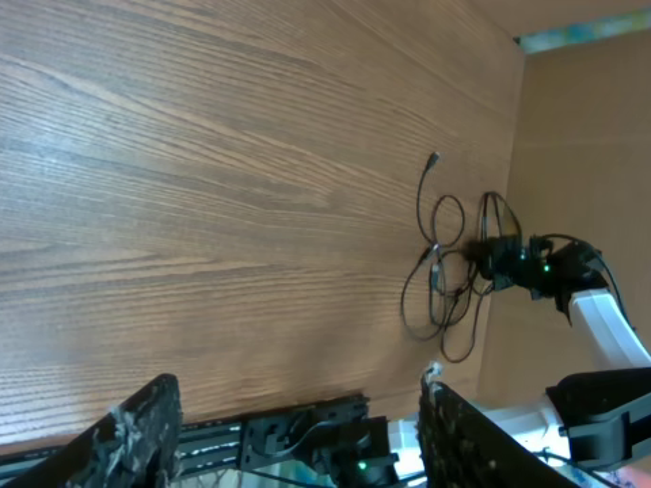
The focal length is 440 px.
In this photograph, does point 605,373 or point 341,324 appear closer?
point 605,373

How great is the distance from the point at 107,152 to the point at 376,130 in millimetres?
413

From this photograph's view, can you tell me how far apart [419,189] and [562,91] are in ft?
1.437

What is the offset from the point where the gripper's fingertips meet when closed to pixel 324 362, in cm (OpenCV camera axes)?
(0.3, 14.9, 58.5)

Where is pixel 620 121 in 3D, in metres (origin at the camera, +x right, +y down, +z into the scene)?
(0.575, -0.240, 0.877)

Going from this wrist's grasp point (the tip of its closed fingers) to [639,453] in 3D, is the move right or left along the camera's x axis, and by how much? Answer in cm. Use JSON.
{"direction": "right", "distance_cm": 35.2}

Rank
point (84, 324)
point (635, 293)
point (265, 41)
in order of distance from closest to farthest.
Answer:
point (84, 324), point (265, 41), point (635, 293)

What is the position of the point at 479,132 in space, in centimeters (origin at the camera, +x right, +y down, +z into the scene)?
(31.5, -23.0, 91.7)

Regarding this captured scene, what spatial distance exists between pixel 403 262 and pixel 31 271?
1.854 feet

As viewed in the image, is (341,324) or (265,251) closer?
(265,251)

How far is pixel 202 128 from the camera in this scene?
50.9 centimetres

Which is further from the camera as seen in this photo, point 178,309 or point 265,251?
point 265,251

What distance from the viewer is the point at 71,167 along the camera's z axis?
420mm

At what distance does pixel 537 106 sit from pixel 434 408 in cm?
106.5

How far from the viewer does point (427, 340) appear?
86.4 centimetres

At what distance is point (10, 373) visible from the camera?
40.1 cm

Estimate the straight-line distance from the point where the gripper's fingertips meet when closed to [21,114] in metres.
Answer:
0.428

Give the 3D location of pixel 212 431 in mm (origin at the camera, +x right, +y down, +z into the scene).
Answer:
(-140, 232, 536)

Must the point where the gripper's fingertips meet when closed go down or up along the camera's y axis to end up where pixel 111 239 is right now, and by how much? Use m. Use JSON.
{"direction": "up", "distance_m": 0.039}

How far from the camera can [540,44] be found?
3.260 feet

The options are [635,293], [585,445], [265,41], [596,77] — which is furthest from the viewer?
[596,77]

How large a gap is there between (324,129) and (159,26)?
0.256 m

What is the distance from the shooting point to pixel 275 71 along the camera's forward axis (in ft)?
1.868

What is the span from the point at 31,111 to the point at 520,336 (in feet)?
3.132

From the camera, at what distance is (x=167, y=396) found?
0.084 meters

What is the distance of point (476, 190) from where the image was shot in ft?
3.055

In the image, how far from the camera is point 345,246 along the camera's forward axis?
685 millimetres
